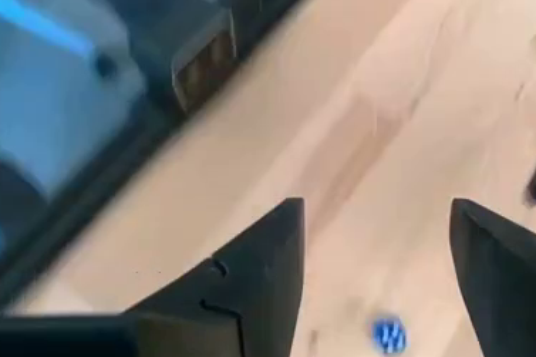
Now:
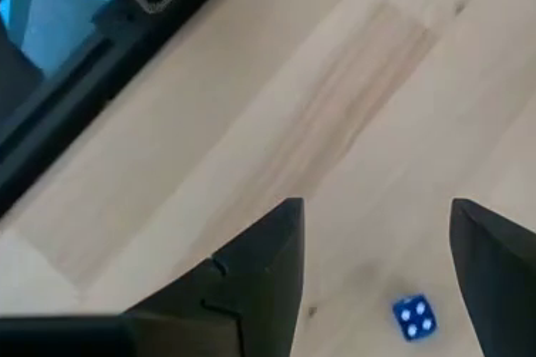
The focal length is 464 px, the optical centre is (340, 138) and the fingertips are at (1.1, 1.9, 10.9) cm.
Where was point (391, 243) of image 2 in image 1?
[373, 281]
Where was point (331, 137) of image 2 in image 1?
[324, 202]
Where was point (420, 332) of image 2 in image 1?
[395, 350]
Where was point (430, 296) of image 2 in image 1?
[403, 321]
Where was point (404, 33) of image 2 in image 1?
[376, 122]
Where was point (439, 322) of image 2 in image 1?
[409, 342]
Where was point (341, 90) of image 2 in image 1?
[329, 167]
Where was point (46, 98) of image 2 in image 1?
[84, 174]
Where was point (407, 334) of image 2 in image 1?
[386, 353]
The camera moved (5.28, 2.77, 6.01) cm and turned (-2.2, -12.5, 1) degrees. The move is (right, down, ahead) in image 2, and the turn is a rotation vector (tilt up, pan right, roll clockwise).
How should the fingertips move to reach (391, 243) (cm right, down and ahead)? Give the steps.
Same point in image 1: (373, 281)
Lens distortion: small
With the camera's turn undone = (373, 281) rotated by (2.2, 12.5, -1) degrees = (480, 266)
Disparity in x = 480 - 391 = 89 px
Pixels from centre = 480 - 340 = 140 px
Depth = (focal length × move right - pixels from centre × move ahead) / disparity = (464 × 5.28 - 140 × 6.01) / 89 = (2449.92 - 841.4) / 89 = 1608.52 / 89 = 18.1 cm
Right of the camera = (x - centre x) × depth / focal length = (391 - 340) × 18.1 / 464 = 2.0 cm
Down from the camera = (y - centre y) × depth / focal length = (243 - 138) × 18.1 / 464 = 4.1 cm
Offset = (right, down, depth) - fingertips = (2.0, 4.1, 18.1) - (1.1, 1.9, 10.9) = (0.9, 2.2, 7.2) cm
Would closing now pinch that exact spot? no
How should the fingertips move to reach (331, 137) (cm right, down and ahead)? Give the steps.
Same point in image 1: (324, 202)
Lens distortion: small
With the camera's turn undone = (324, 202) rotated by (2.2, 12.5, -1) degrees = (427, 184)
Disparity in x = 427 - 331 = 96 px
Pixels from centre = 427 - 340 = 87 px
Depth = (focal length × move right - pixels from centre × move ahead) / disparity = (464 × 5.28 - 87 × 6.01) / 96 = (2449.92 - 522.87) / 96 = 1927.05 / 96 = 20.1 cm
Right of the camera = (x - centre x) × depth / focal length = (331 - 340) × 20.1 / 464 = -0.4 cm
Down from the camera = (y - centre y) × depth / focal length = (137 - 138) × 20.1 / 464 = 0.0 cm
Offset = (right, down, depth) - fingertips = (-0.4, 0.0, 20.1) - (1.1, 1.9, 10.9) = (-1.5, -1.9, 9.2) cm
Would closing now pinch that exact spot? no
